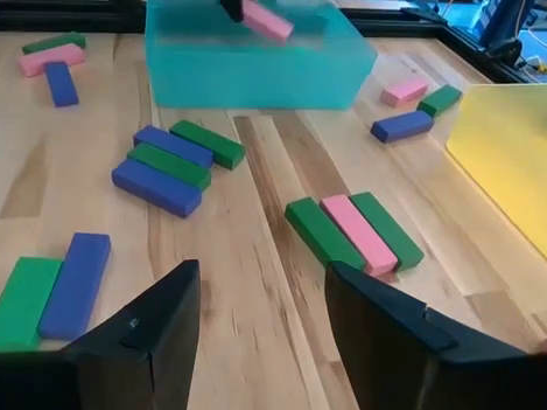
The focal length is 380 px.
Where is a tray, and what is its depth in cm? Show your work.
Location: (258, 64)
Edges: (145, 54), (376, 54)
Apparent span = 376 - 145 = 231 px
Actual span ≈ 24.4 cm
Depth = focal length · actual span / apparent span = 380 · 24.4 / 231 = 40.1 cm
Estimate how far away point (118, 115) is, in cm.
40.2
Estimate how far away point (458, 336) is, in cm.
6.4
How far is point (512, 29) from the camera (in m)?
2.855
